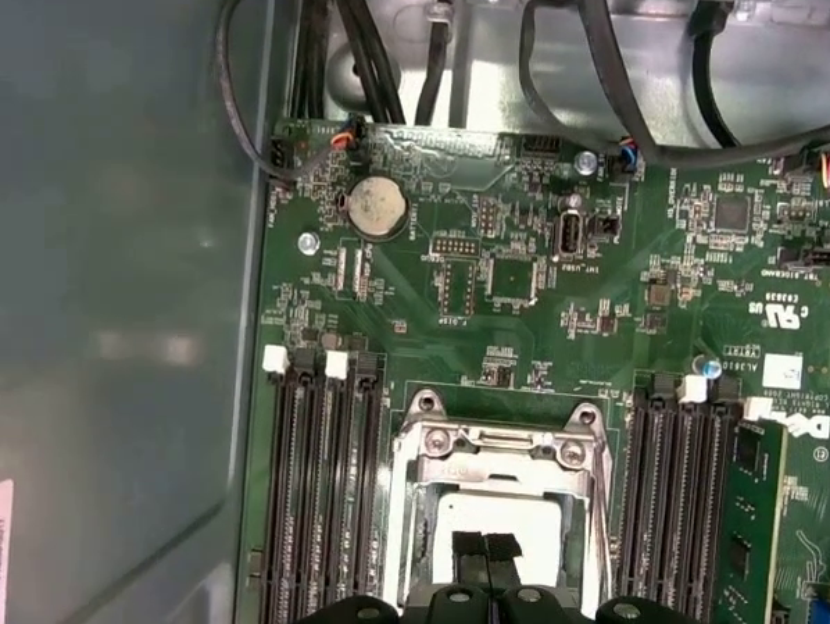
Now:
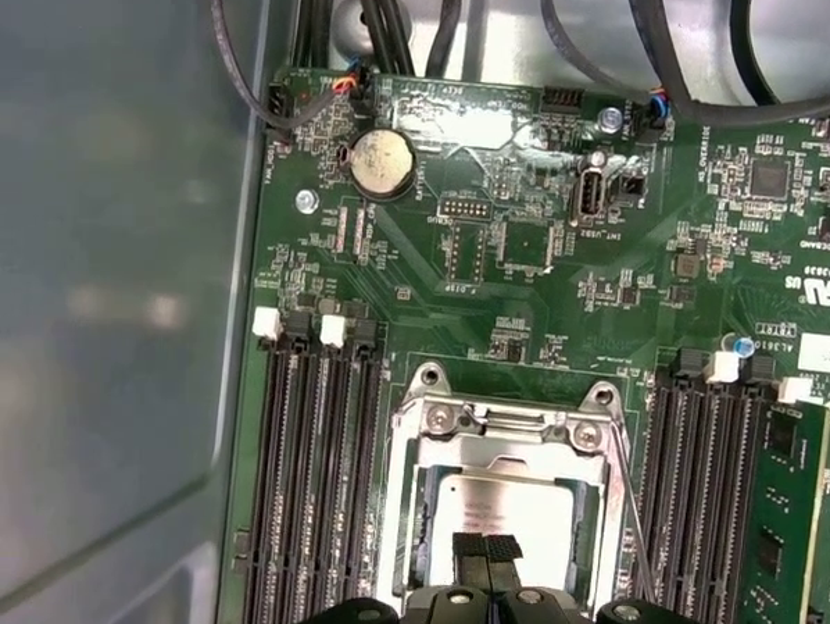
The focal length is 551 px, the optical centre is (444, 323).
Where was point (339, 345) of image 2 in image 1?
[342, 377]
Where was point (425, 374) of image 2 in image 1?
[422, 400]
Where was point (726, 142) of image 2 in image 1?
[692, 181]
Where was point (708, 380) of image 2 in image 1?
[680, 400]
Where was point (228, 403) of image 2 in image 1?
[240, 433]
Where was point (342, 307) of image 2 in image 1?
[343, 341]
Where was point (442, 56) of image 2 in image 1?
[430, 102]
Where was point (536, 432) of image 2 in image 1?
[525, 451]
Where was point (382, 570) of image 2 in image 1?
[387, 583]
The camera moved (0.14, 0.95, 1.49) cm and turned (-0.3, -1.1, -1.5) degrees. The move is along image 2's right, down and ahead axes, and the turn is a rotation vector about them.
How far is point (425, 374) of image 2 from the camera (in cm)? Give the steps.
Match in image 1: (422, 400)
Lens distortion: small
Corrected for the turn = (422, 400) rotated by (0.3, 1.1, 1.5) degrees = (431, 397)
Disparity in y = 397 − 374 = 23 px
Pixels from centre = 397 − 323 = 74 px
Depth = (focal length × move down − pixels from centre × move ahead) / disparity = (551 × 0.95 − 74 × 1.49) / 23 = (523.45 − 110.26) / 23 = 413.19 / 23 = 18.0 cm
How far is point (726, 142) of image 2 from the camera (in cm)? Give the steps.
Match in image 1: (692, 181)
Lens distortion: small
Corrected for the turn = (692, 181) rotated by (0.3, 1.1, 1.5) degrees = (709, 183)
Disparity in y = 183 − 142 = 41 px
Pixels from centre = 183 − 323 = -140 px
Depth = (focal length × move down − pixels from centre × move ahead) / disparity = (551 × 0.95 − (-140) × 1.49) / 41 = (523.45 − (-208.6)) / 41 = 732.05 / 41 = 17.9 cm
